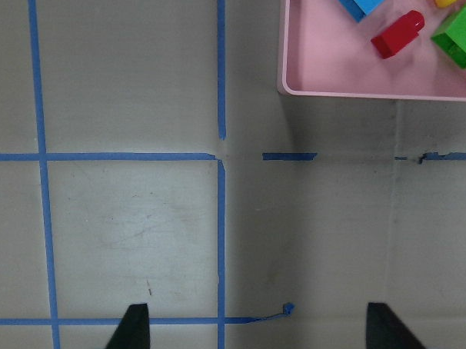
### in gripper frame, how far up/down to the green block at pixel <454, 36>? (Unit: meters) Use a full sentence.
The TCP, moving up or down in the gripper's own frame to center on the green block at pixel <454, 36>, needs to go 0.200 meters up.

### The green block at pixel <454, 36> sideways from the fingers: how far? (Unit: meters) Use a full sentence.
The side offset from the fingertips to the green block at pixel <454, 36> works out to 0.256 meters right.

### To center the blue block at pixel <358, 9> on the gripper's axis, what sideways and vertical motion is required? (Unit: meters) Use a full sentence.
To line the gripper up with the blue block at pixel <358, 9> in its own frame, it should move 0.143 meters right and 0.236 meters up.

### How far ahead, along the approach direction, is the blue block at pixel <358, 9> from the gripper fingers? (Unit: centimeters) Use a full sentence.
The forward distance from the fingertips along the gripper's pointing direction to the blue block at pixel <358, 9> is 31.2 centimeters.

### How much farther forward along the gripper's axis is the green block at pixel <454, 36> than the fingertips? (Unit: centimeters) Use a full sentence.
The forward distance from the fingertips along the gripper's pointing direction to the green block at pixel <454, 36> is 29.7 centimeters.

